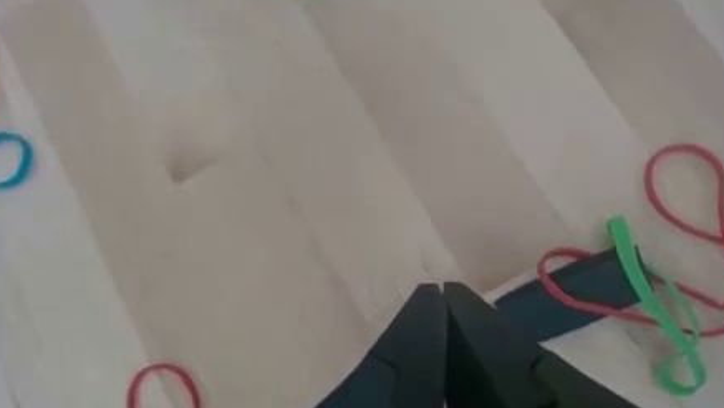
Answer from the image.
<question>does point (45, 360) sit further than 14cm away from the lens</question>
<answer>yes</answer>
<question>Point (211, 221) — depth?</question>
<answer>25cm</answer>
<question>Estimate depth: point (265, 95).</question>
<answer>26cm</answer>
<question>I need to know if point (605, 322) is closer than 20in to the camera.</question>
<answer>yes</answer>
